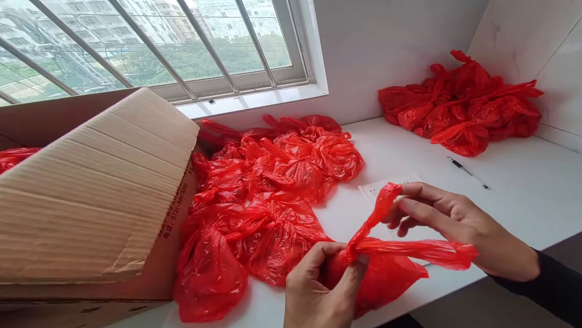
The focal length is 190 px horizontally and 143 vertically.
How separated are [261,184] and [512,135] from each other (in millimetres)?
718

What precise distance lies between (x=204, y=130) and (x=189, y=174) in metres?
0.179

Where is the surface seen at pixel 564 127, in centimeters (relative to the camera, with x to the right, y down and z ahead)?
(74.1, -12.5, 33.8)

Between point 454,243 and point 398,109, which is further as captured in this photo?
point 398,109

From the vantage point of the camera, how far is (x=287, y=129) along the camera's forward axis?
0.618 meters

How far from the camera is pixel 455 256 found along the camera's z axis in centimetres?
12.0

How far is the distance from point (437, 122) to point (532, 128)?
29.6 cm

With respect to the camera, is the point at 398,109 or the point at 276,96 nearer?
the point at 398,109

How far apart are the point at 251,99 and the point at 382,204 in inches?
26.43

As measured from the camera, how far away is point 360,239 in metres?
0.201

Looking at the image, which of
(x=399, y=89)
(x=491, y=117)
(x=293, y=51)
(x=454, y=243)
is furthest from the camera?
(x=293, y=51)

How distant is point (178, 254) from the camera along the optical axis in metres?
0.393

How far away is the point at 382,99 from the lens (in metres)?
0.569

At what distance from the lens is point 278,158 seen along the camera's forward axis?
0.525 meters

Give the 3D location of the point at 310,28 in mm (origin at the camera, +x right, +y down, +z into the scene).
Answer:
(50, -482, 468)

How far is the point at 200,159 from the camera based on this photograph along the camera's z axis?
1.827ft

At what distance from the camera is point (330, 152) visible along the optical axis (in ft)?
1.548

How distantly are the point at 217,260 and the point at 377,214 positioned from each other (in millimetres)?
288

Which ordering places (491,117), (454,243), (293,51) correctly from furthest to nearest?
1. (293,51)
2. (491,117)
3. (454,243)

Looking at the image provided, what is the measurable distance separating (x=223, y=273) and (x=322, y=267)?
0.590ft

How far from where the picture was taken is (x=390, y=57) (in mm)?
535

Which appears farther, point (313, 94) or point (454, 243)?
point (313, 94)

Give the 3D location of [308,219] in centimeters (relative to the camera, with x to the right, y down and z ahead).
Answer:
(3.7, 14.2, 38.7)
